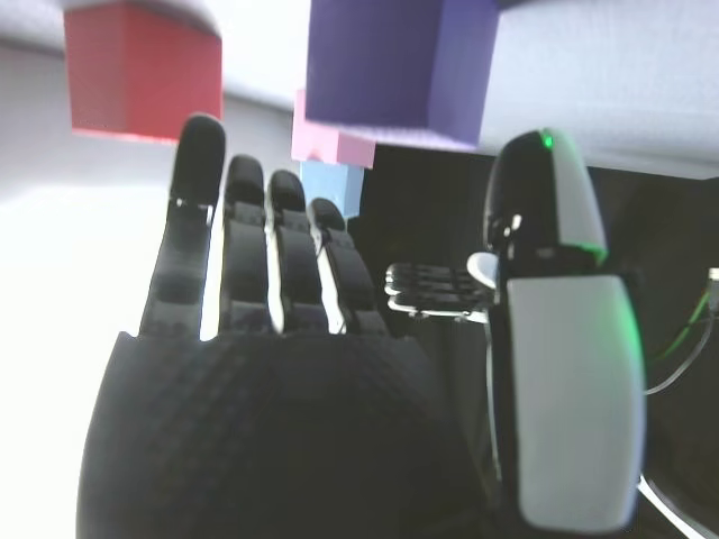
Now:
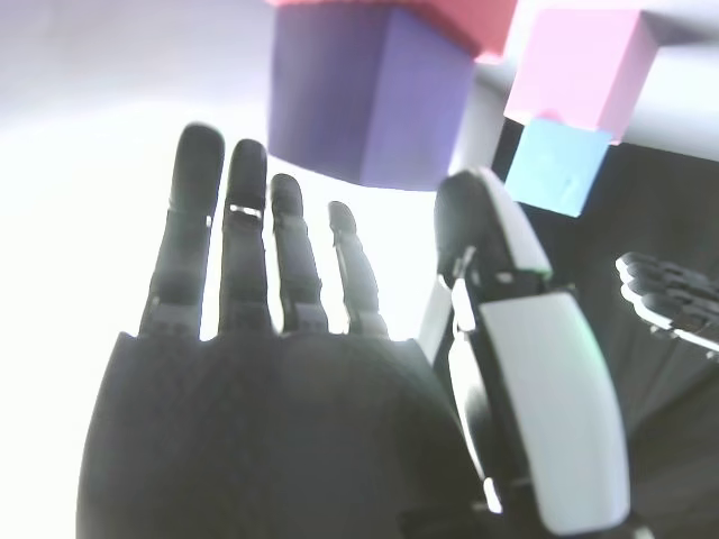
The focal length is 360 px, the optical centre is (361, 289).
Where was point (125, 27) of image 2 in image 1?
[18, 140]
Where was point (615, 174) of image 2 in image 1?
[453, 177]
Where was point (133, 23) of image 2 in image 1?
[23, 136]
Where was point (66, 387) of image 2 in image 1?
[6, 399]
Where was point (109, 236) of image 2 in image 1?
[26, 281]
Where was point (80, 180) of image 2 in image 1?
out of view
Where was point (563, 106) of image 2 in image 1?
[317, 151]
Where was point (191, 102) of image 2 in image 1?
[74, 180]
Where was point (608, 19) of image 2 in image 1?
hidden
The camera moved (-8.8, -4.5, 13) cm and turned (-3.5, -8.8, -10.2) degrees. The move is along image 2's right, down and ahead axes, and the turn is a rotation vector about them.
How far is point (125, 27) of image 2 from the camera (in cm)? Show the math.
Same point in image 1: (18, 140)
Lens distortion: too large to triangulate
Depth by eye ≈ 20.1 cm
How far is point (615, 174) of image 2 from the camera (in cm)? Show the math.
Same point in image 1: (453, 177)
Lens distortion: too large to triangulate
Depth by eye ≈ 65.5 cm
